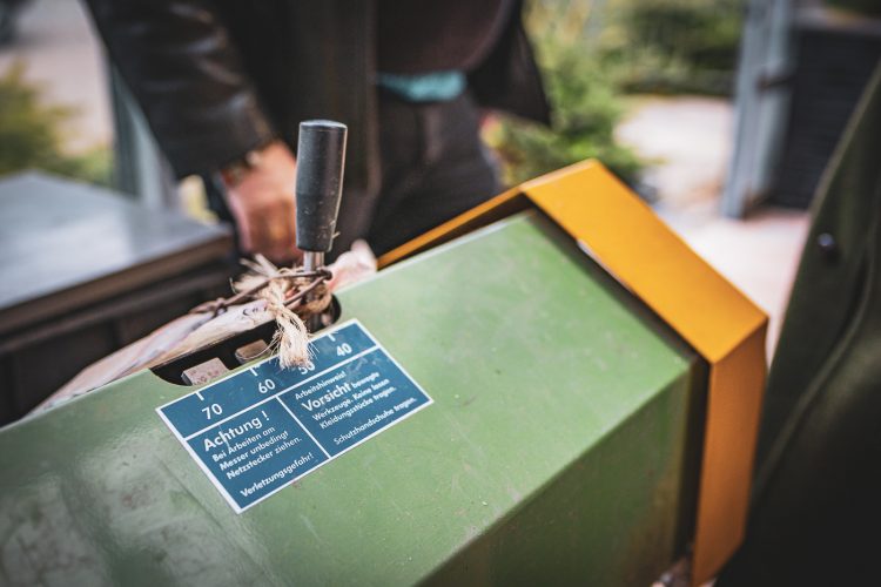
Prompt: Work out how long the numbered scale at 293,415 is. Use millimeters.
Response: 135mm

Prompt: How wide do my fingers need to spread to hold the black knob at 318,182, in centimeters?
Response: 2.7cm

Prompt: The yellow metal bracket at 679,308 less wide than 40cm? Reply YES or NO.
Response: YES

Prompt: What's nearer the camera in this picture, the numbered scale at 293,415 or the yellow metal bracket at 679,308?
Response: the numbered scale

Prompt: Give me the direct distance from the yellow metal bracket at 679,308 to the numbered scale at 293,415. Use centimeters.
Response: 31.4cm

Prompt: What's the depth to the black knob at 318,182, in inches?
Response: 29.4in

